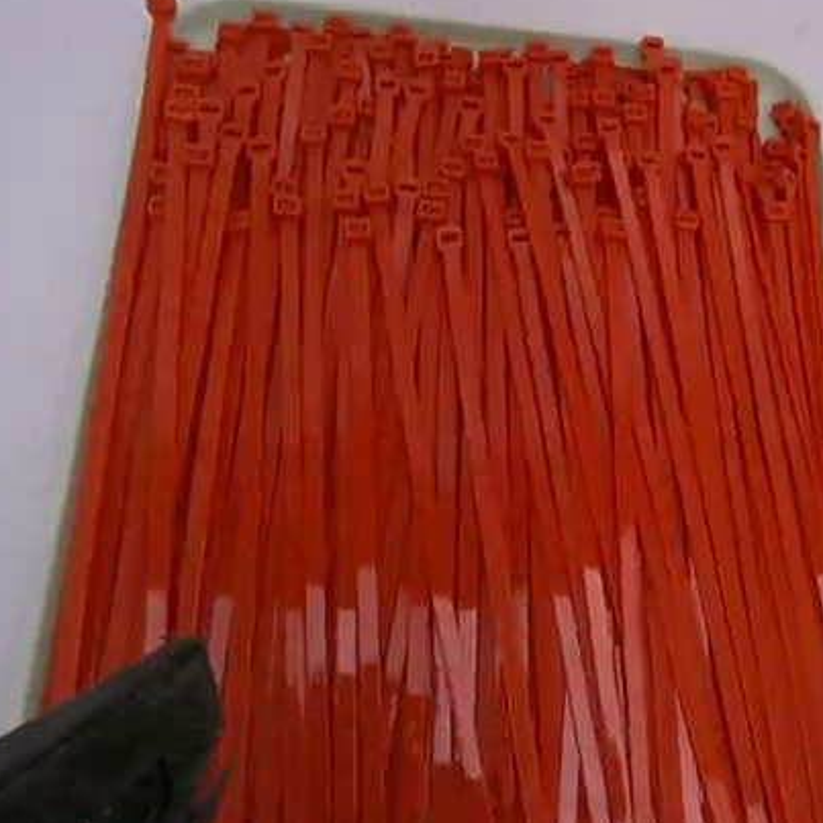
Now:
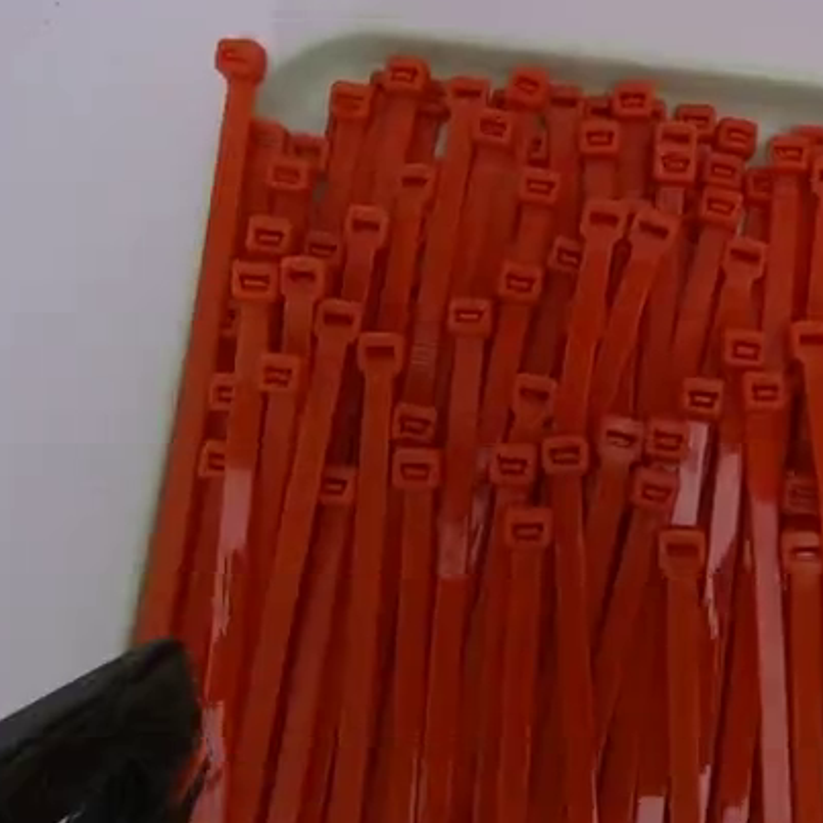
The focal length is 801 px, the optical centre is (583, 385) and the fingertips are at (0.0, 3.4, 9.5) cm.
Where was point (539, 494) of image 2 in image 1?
[363, 219]
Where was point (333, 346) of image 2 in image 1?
[230, 147]
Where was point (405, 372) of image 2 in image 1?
[276, 160]
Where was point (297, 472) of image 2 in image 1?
[211, 211]
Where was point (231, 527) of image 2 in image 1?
[170, 241]
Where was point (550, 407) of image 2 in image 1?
[365, 175]
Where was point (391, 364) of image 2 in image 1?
[268, 153]
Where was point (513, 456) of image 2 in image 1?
[346, 194]
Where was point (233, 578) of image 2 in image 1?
[174, 269]
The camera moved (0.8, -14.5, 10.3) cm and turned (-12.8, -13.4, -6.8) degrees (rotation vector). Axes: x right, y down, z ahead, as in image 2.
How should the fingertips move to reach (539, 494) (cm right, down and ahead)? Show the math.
Same point in image 1: (363, 219)
Lens distortion: small
Without the rotation = (363, 219) rotated by (12.8, 13.4, 6.8) degrees = (580, 13)
Parallax in y = 13 - 494 = -481 px
Pixels from centre = 13 - 385 = -372 px
Depth = (focal length * move down - pixels from centre * move ahead) / parallax = (801 * (-14.5) - (-372) * 10.3) / (-481) = (-11614.5 - (-3831.6)) / (-481) = -7782.9 / (-481) = 16.2 cm
Right of the camera = (x - centre x) * depth / focal length = (539 - 583) * 16.2 / 801 = -0.9 cm
Down from the camera = (y - centre y) * depth / focal length = (494 - 385) * 16.2 / 801 = 2.2 cm
Offset = (right, down, depth) - fingertips = (-0.9, 2.2, 16.2) - (0.0, 3.4, 9.5) = (-0.9, -1.2, 6.7) cm
Between the fingers? no
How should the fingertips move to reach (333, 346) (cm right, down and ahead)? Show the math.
Same point in image 1: (230, 147)
Lens distortion: small
Without the rotation = (230, 147) rotated by (12.8, 13.4, 6.8) degrees = (454, -72)
Parallax in y = -72 - 346 = -418 px
Pixels from centre = -72 - 385 = -457 px
Depth = (focal length * move down - pixels from centre * move ahead) / parallax = (801 * (-14.5) - (-457) * 10.3) / (-418) = (-11614.5 - (-4707.1)) / (-418) = -6907.4 / (-418) = 16.5 cm
Right of the camera = (x - centre x) * depth / focal length = (333 - 583) * 16.5 / 801 = -5.1 cm
Down from the camera = (y - centre y) * depth / focal length = (346 - 385) * 16.5 / 801 = -0.8 cm
Offset = (right, down, depth) - fingertips = (-5.1, -0.8, 16.5) - (0.0, 3.4, 9.5) = (-5.1, -4.2, 7.0) cm
Between the fingers? no
